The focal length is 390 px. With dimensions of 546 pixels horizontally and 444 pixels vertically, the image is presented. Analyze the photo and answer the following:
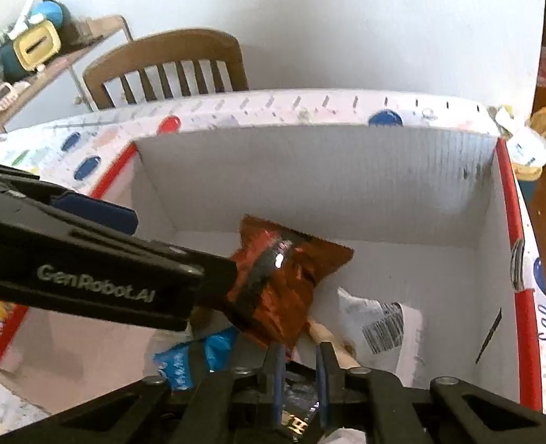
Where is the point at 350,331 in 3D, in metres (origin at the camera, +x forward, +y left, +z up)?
(0.227, -0.046, -0.065)

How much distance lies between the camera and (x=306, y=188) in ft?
0.948

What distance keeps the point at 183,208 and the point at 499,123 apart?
99.2cm

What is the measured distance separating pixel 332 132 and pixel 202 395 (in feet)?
0.670

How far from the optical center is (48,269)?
8.2 cm

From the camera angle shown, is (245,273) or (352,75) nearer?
(245,273)

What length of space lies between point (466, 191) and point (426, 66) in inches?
36.70

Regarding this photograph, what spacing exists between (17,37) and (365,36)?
1.029m

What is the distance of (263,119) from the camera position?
472mm

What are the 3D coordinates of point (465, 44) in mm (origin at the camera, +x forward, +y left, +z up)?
(926, -517, 503)

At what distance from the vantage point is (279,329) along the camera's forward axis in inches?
9.38

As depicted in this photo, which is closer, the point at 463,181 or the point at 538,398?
the point at 538,398

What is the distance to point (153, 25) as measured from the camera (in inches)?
44.97

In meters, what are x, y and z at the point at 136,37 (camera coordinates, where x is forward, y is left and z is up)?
(1.188, 0.465, 0.628)

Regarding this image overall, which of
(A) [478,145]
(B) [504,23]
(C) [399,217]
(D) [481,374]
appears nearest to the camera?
(D) [481,374]

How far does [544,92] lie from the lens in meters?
1.698

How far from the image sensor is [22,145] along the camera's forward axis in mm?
656

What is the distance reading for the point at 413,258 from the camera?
285 mm

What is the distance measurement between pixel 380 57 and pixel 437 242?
3.014 ft

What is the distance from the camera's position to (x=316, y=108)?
468 mm

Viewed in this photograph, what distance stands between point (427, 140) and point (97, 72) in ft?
2.918

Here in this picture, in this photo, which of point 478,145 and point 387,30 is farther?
point 387,30

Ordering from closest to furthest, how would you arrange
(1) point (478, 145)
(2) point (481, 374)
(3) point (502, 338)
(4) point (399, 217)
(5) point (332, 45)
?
1. (3) point (502, 338)
2. (2) point (481, 374)
3. (1) point (478, 145)
4. (4) point (399, 217)
5. (5) point (332, 45)
